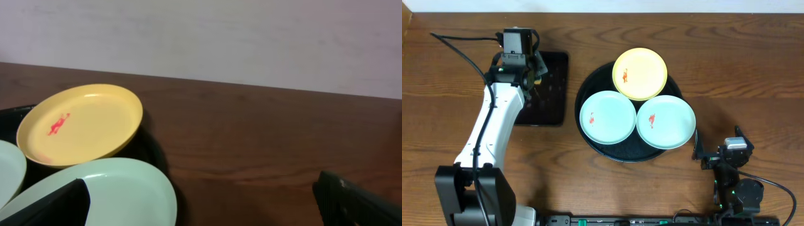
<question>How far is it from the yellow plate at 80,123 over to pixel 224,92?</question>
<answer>My estimate is 32.8 cm.</answer>
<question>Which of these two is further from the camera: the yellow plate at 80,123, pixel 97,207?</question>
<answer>The yellow plate at 80,123, it's more distant.</answer>
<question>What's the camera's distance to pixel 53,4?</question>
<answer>Somewhere near 53.3 cm.</answer>
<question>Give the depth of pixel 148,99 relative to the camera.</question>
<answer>Close to 50.1 cm.</answer>
